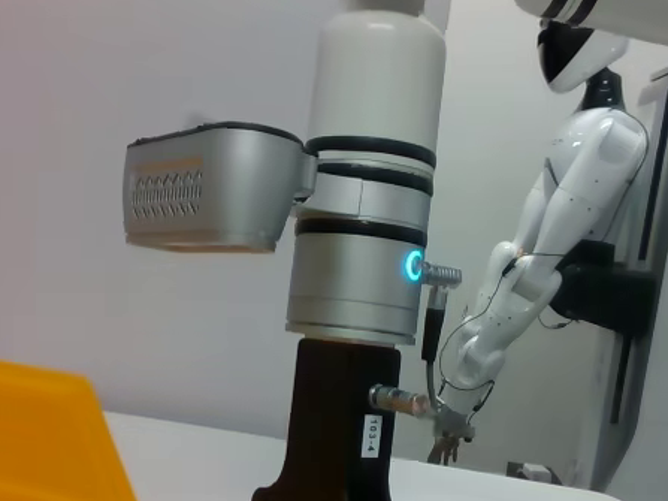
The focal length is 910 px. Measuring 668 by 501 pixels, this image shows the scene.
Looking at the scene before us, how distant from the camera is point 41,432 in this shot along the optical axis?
452 mm

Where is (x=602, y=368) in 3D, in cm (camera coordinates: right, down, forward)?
(60.4, 26.7, 206.0)

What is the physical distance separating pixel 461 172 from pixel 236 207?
2.262 m

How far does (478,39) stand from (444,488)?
198.7cm

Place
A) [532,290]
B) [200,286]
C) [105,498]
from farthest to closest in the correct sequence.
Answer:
[532,290] → [200,286] → [105,498]

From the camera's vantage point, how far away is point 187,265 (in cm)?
82.8

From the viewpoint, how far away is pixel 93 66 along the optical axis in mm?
822

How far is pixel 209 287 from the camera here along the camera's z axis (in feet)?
2.719

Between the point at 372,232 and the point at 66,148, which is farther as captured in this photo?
the point at 66,148

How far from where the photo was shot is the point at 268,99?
2.646 feet

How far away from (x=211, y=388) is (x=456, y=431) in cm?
130.1

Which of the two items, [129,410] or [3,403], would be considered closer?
[3,403]

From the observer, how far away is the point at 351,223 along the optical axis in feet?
1.223

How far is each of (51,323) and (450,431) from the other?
1.354 meters

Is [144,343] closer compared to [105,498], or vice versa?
[105,498]

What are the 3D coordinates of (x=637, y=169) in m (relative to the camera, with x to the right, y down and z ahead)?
(0.619, -0.164, 1.898)

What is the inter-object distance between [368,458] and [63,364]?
0.555 metres

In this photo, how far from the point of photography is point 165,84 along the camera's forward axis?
0.815 metres

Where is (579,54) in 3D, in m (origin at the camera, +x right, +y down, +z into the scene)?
(0.536, -0.428, 2.049)

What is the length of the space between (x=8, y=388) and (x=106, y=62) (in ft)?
1.436

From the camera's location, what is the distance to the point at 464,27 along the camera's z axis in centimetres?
252.8

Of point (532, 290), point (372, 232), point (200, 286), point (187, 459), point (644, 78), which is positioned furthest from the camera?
point (644, 78)

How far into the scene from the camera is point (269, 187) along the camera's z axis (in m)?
0.344
